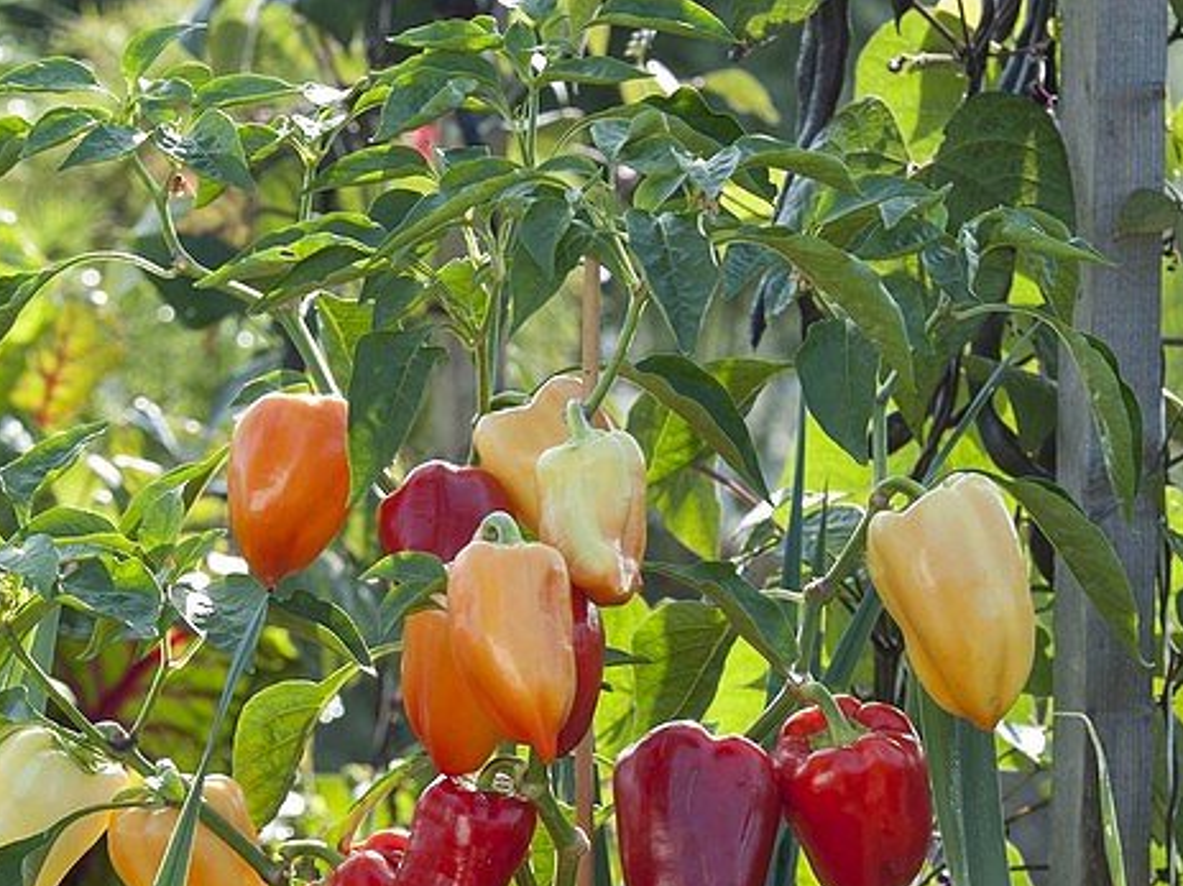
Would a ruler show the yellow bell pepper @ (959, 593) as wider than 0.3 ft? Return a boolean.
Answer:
False
